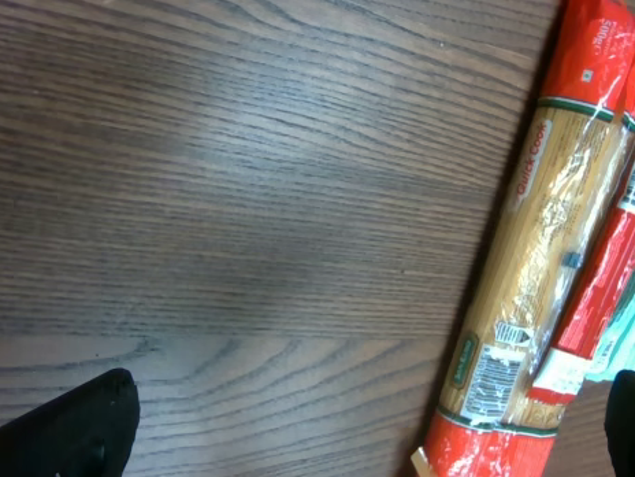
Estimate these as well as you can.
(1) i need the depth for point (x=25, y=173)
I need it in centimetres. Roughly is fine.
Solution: About 18 cm
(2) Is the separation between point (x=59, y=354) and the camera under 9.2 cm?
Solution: No
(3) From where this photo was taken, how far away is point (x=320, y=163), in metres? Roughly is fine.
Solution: About 0.21 m
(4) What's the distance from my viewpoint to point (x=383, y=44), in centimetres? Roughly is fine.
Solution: About 21 cm
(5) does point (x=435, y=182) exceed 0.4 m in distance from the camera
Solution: No
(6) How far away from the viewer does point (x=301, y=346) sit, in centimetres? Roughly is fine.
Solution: About 23 cm
